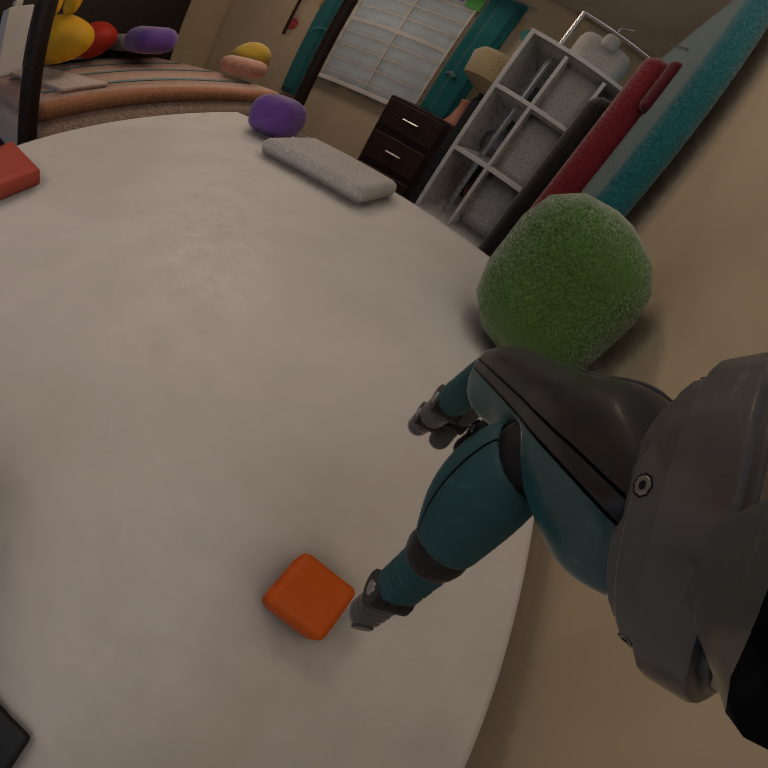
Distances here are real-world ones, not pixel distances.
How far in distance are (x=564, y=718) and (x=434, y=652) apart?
0.172m

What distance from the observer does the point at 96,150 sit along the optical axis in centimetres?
52.3

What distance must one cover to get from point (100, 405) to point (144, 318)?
0.135 meters

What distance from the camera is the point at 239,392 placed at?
1.227 ft

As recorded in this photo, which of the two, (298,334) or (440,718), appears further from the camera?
(298,334)

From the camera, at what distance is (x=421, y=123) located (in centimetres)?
247.2

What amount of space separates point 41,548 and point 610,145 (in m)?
1.789

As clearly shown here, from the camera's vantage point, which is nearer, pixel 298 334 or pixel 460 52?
pixel 298 334

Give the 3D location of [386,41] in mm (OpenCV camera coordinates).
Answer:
(27, -3755, 2531)

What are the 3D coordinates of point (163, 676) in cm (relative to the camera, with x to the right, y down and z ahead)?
(-17.7, 23.4, 17.0)

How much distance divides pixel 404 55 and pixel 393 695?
4.502 metres

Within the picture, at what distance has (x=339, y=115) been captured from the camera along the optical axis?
3.282 m

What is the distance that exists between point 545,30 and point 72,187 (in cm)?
410.9

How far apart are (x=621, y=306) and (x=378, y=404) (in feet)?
1.410

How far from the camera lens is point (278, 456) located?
0.351 m

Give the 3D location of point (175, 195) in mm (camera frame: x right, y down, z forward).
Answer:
(-416, -376, 543)

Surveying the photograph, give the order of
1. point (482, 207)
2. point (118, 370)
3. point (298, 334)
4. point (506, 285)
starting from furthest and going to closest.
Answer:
point (482, 207) > point (506, 285) > point (298, 334) > point (118, 370)

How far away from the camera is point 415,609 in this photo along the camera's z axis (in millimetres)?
310

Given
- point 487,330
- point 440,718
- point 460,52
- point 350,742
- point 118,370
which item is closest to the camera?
point 350,742

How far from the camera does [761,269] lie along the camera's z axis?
28.5 centimetres

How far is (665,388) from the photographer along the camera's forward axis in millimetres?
420

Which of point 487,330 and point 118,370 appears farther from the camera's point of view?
point 487,330

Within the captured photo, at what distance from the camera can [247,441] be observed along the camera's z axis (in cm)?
34.4
